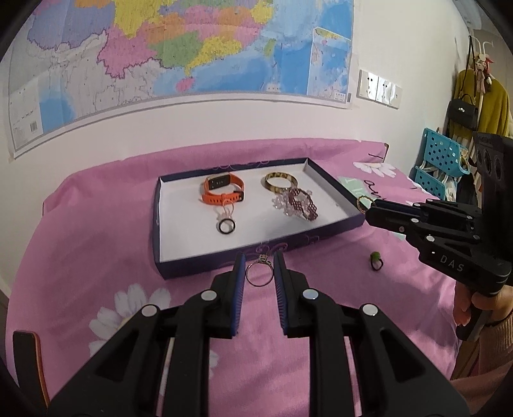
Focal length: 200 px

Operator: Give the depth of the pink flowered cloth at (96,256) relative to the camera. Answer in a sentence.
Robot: In camera coordinates, the pink flowered cloth at (96,256) has a depth of 19.6 centimeters.
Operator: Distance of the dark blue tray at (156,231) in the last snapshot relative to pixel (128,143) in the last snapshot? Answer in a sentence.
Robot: The segment joining pixel (128,143) in the last snapshot and the dark blue tray at (156,231) in the last snapshot has a length of 24.6 centimeters.
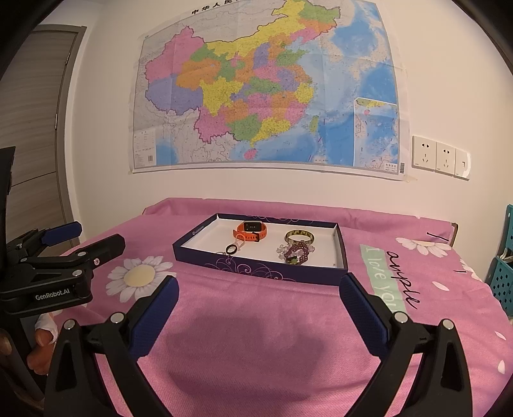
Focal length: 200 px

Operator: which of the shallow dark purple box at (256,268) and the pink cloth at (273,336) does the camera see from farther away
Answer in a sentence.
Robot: Seen from the camera, of the shallow dark purple box at (256,268) and the pink cloth at (273,336) the further one is the shallow dark purple box.
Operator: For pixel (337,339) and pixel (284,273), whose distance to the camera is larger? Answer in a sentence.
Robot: Measured from the camera, the farther of pixel (337,339) and pixel (284,273) is pixel (284,273).
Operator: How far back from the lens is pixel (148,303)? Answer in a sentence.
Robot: In this image, the depth of pixel (148,303) is roughly 7.2 centimeters.
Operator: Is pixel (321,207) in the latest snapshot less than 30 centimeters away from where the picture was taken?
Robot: No.
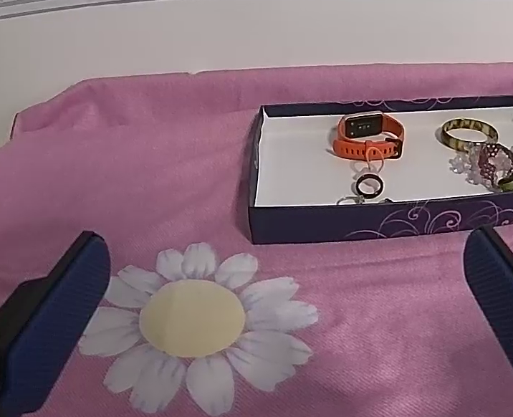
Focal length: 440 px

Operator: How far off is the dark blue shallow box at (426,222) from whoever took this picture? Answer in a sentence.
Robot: The range from the camera to the dark blue shallow box at (426,222) is 29.7 centimeters.
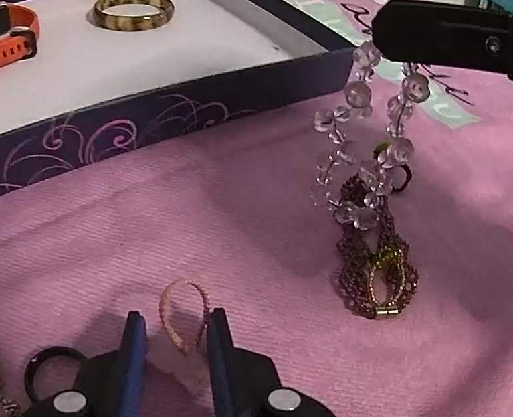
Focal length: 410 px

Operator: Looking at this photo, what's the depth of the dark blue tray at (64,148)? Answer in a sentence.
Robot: The distance between the lens and the dark blue tray at (64,148) is 15.4 centimeters.
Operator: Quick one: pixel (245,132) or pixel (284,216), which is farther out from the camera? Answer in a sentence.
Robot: Between pixel (284,216) and pixel (245,132), the one lying at greater depth is pixel (245,132).
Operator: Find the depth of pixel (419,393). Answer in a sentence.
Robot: Measured from the camera, pixel (419,393) is 13.0 centimeters away.
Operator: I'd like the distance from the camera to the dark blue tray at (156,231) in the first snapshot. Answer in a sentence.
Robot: The z-distance from the camera to the dark blue tray at (156,231) in the first snapshot is 21.5 centimeters.
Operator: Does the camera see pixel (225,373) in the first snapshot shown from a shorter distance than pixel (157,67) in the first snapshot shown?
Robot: Yes.
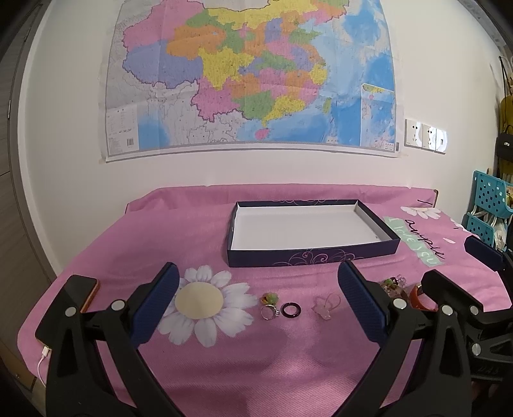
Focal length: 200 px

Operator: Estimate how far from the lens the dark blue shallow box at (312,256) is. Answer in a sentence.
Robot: The z-distance from the camera to the dark blue shallow box at (312,256) is 28.1 centimeters.
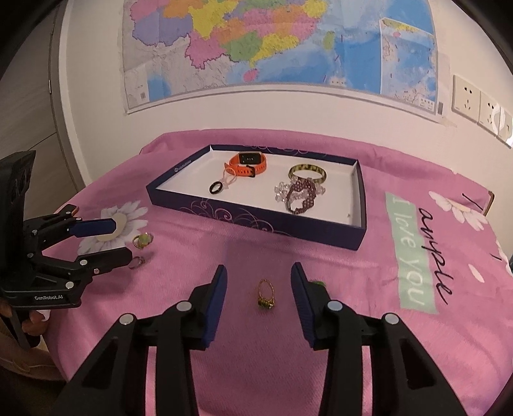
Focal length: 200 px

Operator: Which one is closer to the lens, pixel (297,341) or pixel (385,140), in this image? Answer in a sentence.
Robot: Between pixel (297,341) and pixel (385,140), the lens is nearest to pixel (297,341).
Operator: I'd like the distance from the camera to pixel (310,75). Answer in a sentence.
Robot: The camera is separated from pixel (310,75) by 30.8 centimeters.
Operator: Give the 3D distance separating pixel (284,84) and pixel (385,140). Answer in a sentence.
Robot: A straight line from pixel (284,84) to pixel (385,140) would be 24.2 centimeters long.
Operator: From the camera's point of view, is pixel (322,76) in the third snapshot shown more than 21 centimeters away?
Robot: Yes.
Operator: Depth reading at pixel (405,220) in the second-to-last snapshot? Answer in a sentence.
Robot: Pixel (405,220) in the second-to-last snapshot appears at a camera distance of 38.1 centimeters.
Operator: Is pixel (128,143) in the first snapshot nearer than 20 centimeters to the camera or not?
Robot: No.
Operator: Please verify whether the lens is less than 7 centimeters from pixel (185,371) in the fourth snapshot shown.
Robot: No.
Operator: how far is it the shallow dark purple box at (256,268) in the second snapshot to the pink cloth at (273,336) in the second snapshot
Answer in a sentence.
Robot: The vector from the shallow dark purple box at (256,268) in the second snapshot to the pink cloth at (273,336) in the second snapshot has a length of 11.8 centimeters.
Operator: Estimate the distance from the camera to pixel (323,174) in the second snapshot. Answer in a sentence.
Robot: Seen from the camera, pixel (323,174) in the second snapshot lies at a depth of 48.4 centimeters.
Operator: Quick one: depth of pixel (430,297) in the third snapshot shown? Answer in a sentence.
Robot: By my estimate, pixel (430,297) in the third snapshot shown is 25.5 centimeters from the camera.
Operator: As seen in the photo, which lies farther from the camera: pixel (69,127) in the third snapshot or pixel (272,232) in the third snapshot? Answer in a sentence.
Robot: For pixel (69,127) in the third snapshot versus pixel (272,232) in the third snapshot, the deeper object is pixel (69,127) in the third snapshot.
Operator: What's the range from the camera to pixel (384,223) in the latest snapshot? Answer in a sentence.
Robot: The distance between the lens and pixel (384,223) in the latest snapshot is 21.7 centimeters.
